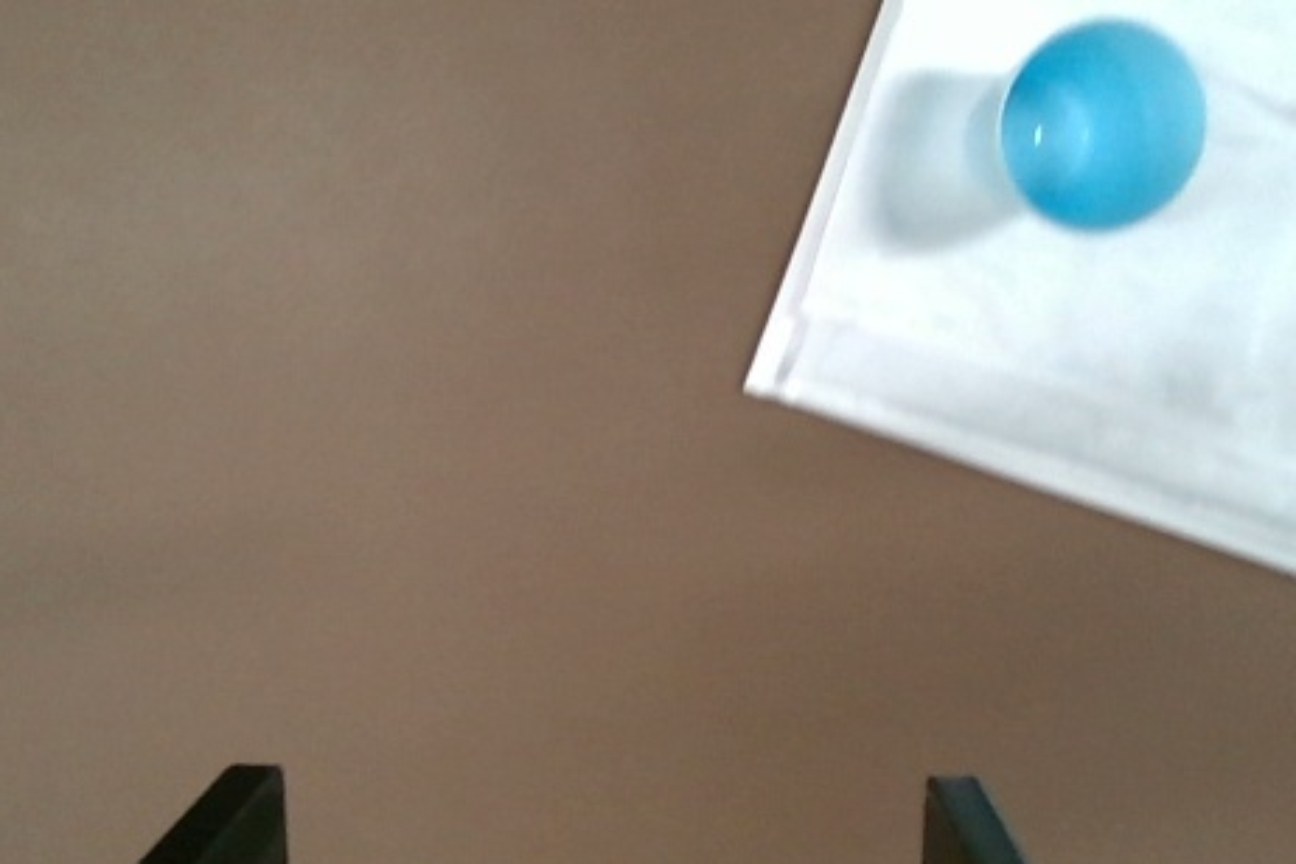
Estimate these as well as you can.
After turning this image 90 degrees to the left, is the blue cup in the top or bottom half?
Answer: Top.
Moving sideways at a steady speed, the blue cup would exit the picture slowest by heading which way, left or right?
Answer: Left.
